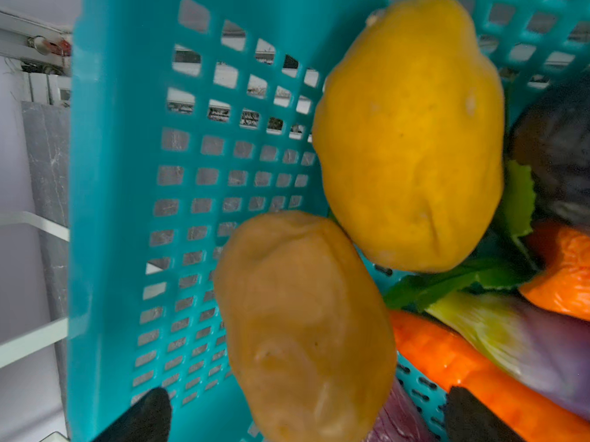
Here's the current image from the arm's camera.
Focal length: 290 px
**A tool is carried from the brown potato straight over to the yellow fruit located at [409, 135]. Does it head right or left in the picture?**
Right

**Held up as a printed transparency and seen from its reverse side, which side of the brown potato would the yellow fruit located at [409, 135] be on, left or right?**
Left

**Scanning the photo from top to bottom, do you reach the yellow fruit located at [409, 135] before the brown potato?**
Yes

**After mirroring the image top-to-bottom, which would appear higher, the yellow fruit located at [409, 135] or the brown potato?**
The brown potato

